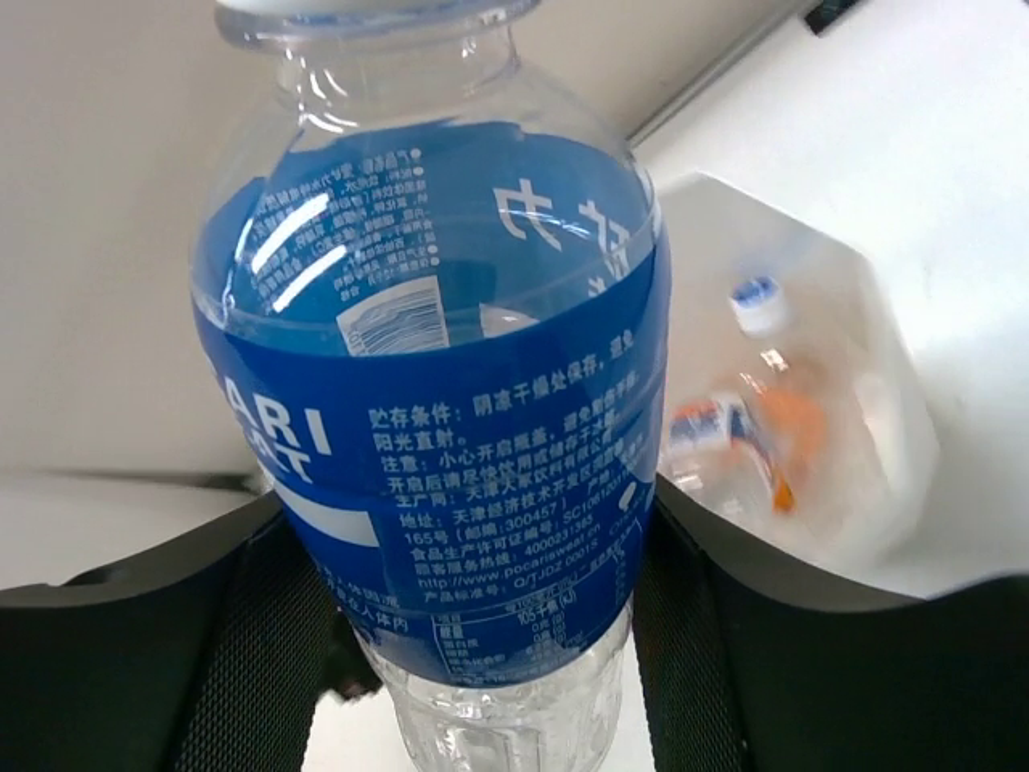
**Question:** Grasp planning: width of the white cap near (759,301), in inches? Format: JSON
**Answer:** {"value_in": 1.1}

